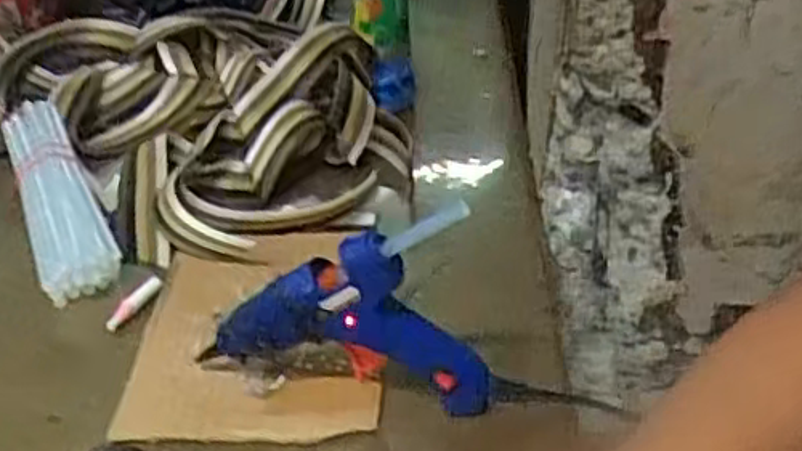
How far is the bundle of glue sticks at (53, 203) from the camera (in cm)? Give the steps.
Edge pixels: (16, 108), (93, 294)
Physical span: about 12.6 cm
Span in the image = sqrt((93 - 16)^2 + (294 - 108)^2) = 201 px
Focal length: about 930 px
Distance = focal length * physical span / span in the image = 930 * 12.6 / 201 = 58.3 cm
